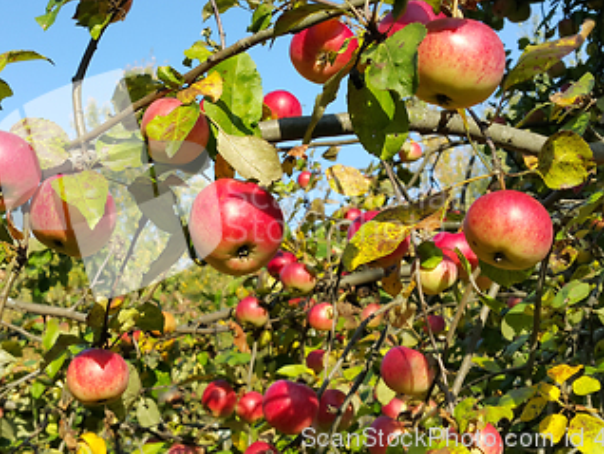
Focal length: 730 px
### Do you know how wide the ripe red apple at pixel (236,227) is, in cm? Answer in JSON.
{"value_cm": 6.5}

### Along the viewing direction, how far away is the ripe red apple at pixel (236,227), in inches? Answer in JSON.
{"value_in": 18.9}

